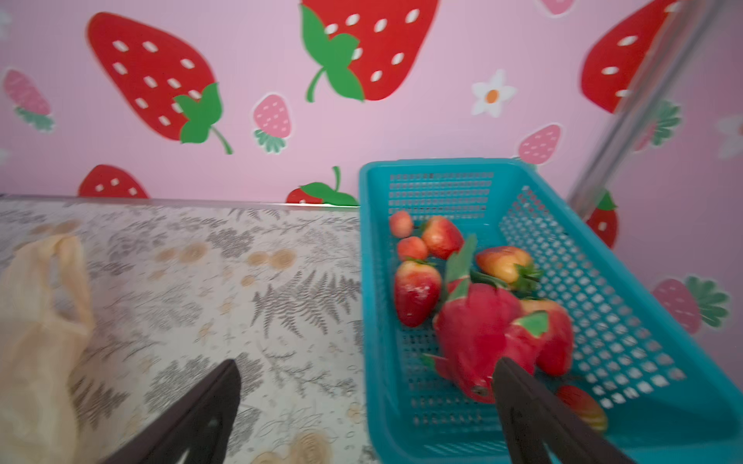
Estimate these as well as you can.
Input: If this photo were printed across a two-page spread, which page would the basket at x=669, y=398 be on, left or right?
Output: Right
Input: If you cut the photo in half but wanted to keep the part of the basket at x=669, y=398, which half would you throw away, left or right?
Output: Left
